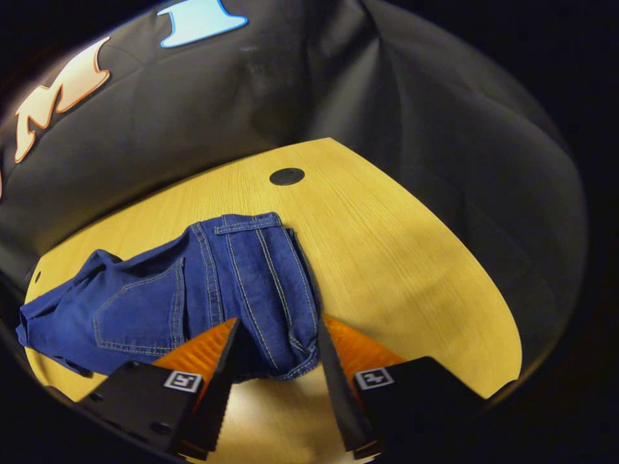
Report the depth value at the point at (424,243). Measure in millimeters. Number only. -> 203
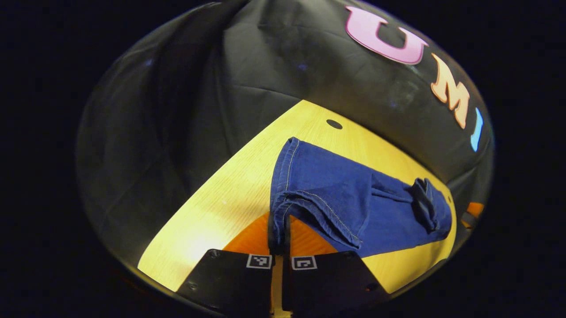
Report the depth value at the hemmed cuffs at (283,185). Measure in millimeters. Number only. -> 176
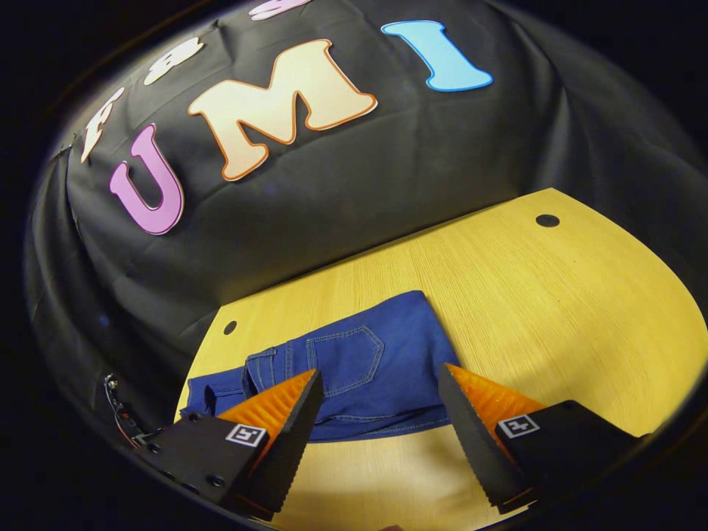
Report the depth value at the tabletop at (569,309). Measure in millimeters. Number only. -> 234
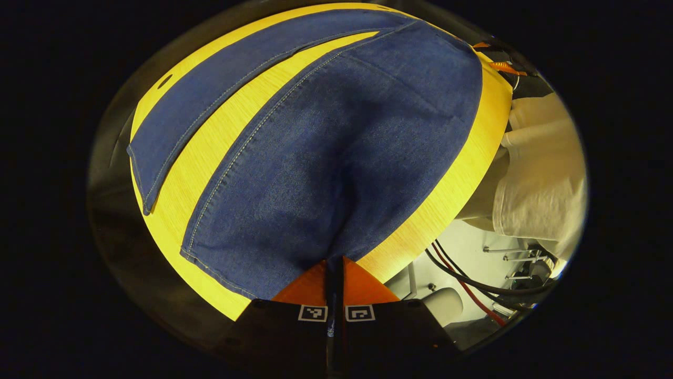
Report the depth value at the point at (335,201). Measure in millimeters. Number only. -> 124
